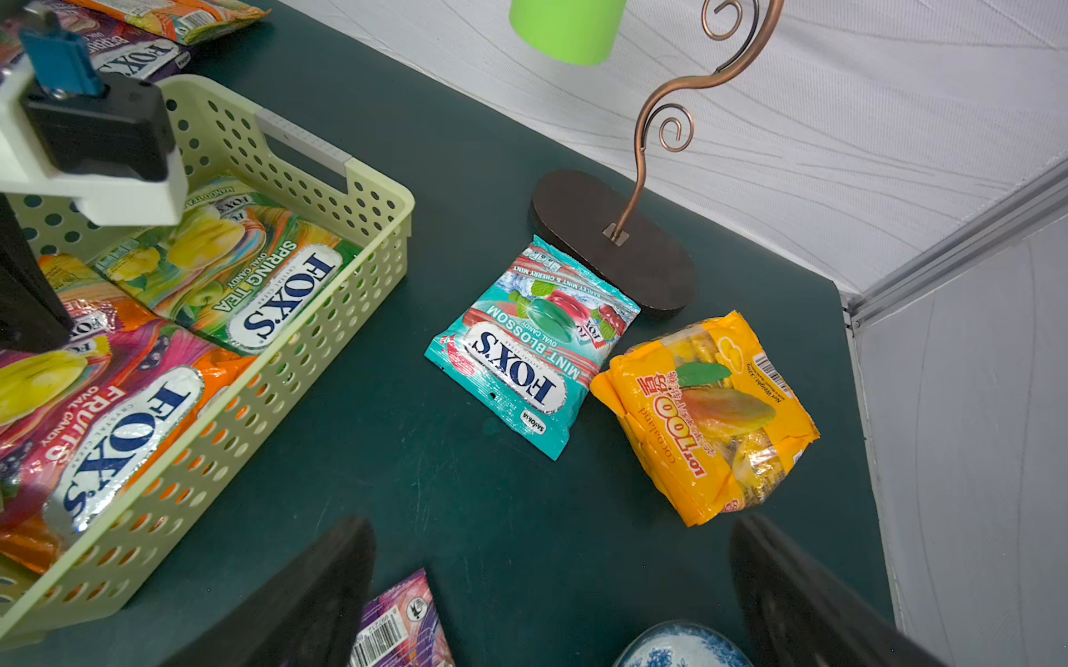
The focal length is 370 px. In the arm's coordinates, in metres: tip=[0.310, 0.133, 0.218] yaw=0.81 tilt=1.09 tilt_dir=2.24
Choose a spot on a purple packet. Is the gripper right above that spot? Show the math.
Purple packet: at (402, 635)
Spot straight below the gripper: (468, 578)
Offset right in the picture ≈ -0.037 m
Offset up in the picture ≈ -0.028 m
Picture right, in the arm's axes = (cos(yaw), sin(yaw)) = (cos(0.81), sin(0.81)) = (0.689, 0.724)
Picture up, in the arm's axes = (-sin(yaw), cos(yaw)) = (-0.724, 0.689)
Move = offset right × picture right + offset up × picture up = -0.037 × (0.689, 0.724) + (-0.028) × (-0.724, 0.689) = (-0.005, -0.046) m
Target = tip + move = (0.310, 0.133) + (-0.005, -0.046) = (0.305, 0.087) m
Length of the move = √((-0.005)² + (-0.046)²) = 0.046 m
Lined up (within 0.02 m)? 0.046 ≥ 0.02, so no
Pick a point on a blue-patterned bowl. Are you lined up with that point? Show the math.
Blue-patterned bowl: at (676, 642)
Spot straight below the gripper: (468, 578)
Offset right in the picture ≈ 0.133 m
Offset up in the picture ≈ -0.031 m
Picture right, in the arm's axes = (cos(yaw), sin(yaw)) = (cos(0.81), sin(0.81)) = (0.689, 0.724)
Picture up, in the arm's axes = (-sin(yaw), cos(yaw)) = (-0.724, 0.689)
Move = offset right × picture right + offset up × picture up = 0.133 × (0.689, 0.724) + (-0.031) × (-0.724, 0.689) = (0.114, 0.075) m
Target = tip + move = (0.310, 0.133) + (0.114, 0.075) = (0.424, 0.208) m
Length of the move = √(0.114² + 0.075²) = 0.136 m
Lined up (within 0.02 m)? 0.136 ≥ 0.02, so no
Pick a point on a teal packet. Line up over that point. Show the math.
Teal packet: at (524, 351)
Spot straight below the gripper: (468, 578)
Offset right in the picture ≈ 0.027 m
Offset up in the picture ≈ 0.161 m
Picture right, in the arm's axes = (cos(yaw), sin(yaw)) = (cos(0.81), sin(0.81)) = (0.689, 0.724)
Picture up, in the arm's axes = (-sin(yaw), cos(yaw)) = (-0.724, 0.689)
Move = offset right × picture right + offset up × picture up = 0.027 × (0.689, 0.724) + 0.161 × (-0.724, 0.689) = (-0.098, 0.130) m
Target = tip + move = (0.310, 0.133) + (-0.098, 0.130) = (0.212, 0.263) m
Length of the move = √((-0.098)² + 0.130²) = 0.163 m
Already lined up (within 0.02 m)? 0.163 ≥ 0.02, so no
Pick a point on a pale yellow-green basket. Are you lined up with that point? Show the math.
Pale yellow-green basket: at (220, 123)
Spot straight below the gripper: (468, 578)
Offset right in the picture ≈ -0.249 m
Offset up in the picture ≈ 0.286 m
Picture right, in the arm's axes = (cos(yaw), sin(yaw)) = (cos(0.81), sin(0.81)) = (0.689, 0.724)
Picture up, in the arm's axes = (-sin(yaw), cos(yaw)) = (-0.724, 0.689)
Move = offset right × picture right + offset up × picture up = -0.249 × (0.689, 0.724) + 0.286 × (-0.724, 0.689) = (-0.379, 0.017) m
Target = tip + move = (0.310, 0.133) + (-0.379, 0.017) = (-0.069, 0.150) m
Length of the move = √((-0.379)² + 0.017²) = 0.379 m
Lined up (within 0.02 m)? 0.379 ≥ 0.02, so no
